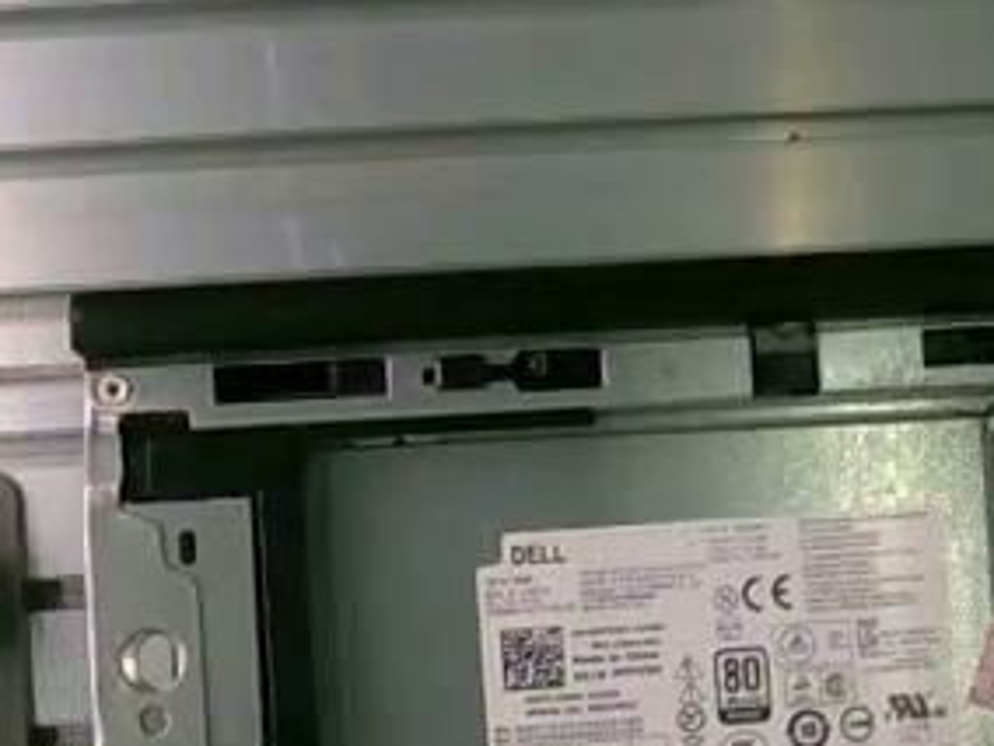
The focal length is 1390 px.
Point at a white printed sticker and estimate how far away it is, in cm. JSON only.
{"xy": [708, 649], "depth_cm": 22.4}
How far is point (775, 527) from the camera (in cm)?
22.5
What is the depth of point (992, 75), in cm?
38.9
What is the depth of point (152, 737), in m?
0.21
